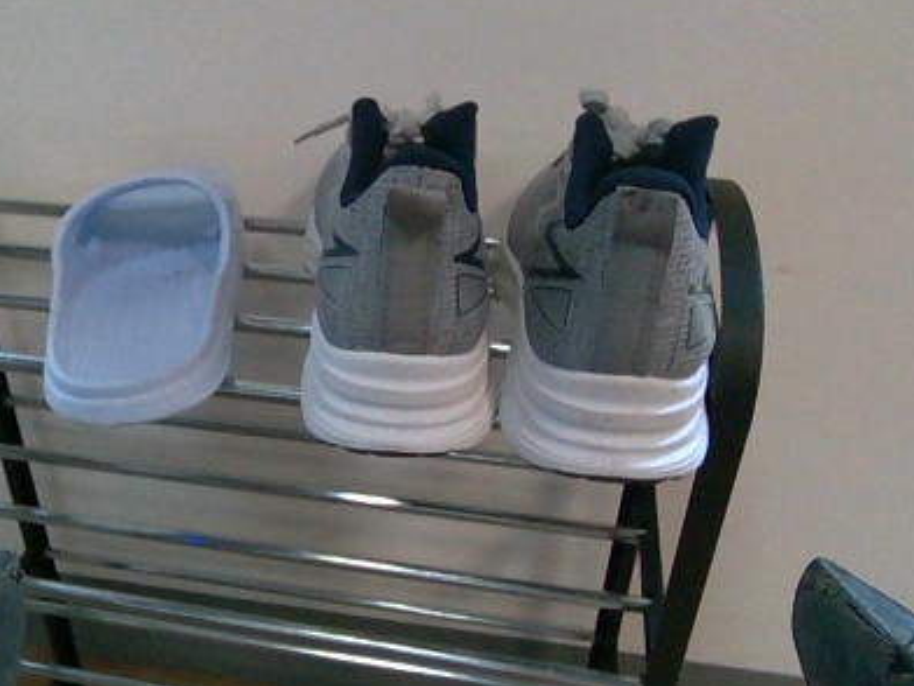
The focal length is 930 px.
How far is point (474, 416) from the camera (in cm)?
39.6
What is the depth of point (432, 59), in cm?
54.2
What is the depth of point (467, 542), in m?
0.74
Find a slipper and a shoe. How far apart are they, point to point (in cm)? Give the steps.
Slipper: pixel (143, 248), depth ≈ 49.4 cm
Shoe: pixel (397, 353), depth ≈ 37.2 cm
Gap in the image plane ≈ 13.9 cm
Depth gap = 49.4 − 37.2 = 12.2 cm
Total distance = √(gap in the image plane² + depth gap²) = √(13.9² + 12.2²) = 18.5 cm
